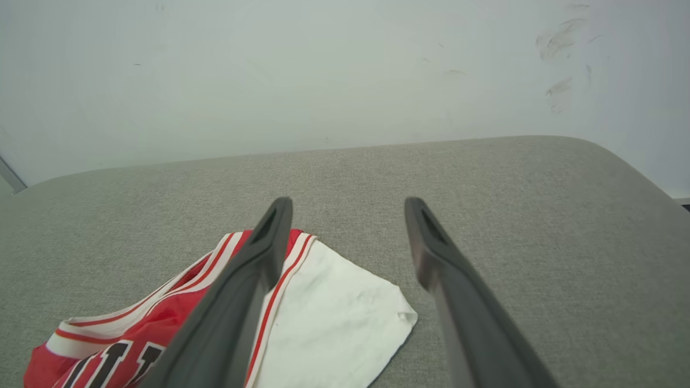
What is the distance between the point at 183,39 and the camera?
545 millimetres

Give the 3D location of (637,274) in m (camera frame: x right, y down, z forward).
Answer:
(0.251, 0.069, 0.232)

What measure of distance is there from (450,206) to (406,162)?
0.113 meters

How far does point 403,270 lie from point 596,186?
266 mm

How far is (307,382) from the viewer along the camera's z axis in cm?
19.9

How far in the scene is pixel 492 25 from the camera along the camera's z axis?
49.0cm

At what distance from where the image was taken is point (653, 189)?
0.320 metres

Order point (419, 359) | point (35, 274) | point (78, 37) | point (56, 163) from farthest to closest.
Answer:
1. point (56, 163)
2. point (78, 37)
3. point (35, 274)
4. point (419, 359)

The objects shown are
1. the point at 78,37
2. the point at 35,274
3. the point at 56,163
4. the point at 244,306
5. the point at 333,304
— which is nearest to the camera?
the point at 244,306

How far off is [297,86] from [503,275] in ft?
1.655

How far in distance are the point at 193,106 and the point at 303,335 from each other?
0.590 meters

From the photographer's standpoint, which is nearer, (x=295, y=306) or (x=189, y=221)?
(x=295, y=306)

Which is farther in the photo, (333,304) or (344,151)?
(344,151)

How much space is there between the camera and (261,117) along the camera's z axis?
62.6 centimetres

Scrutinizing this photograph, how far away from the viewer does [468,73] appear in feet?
1.767

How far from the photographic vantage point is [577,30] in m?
0.479

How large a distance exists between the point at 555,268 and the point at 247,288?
0.275 metres

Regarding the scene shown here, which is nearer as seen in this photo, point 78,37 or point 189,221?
point 189,221

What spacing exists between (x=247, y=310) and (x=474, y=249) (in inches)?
9.84

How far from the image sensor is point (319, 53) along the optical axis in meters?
0.541

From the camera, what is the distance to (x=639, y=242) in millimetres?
258

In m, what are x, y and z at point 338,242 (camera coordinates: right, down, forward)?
(-0.007, 0.049, 0.295)

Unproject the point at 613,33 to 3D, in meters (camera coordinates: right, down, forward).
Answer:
(0.481, -0.287, 0.476)
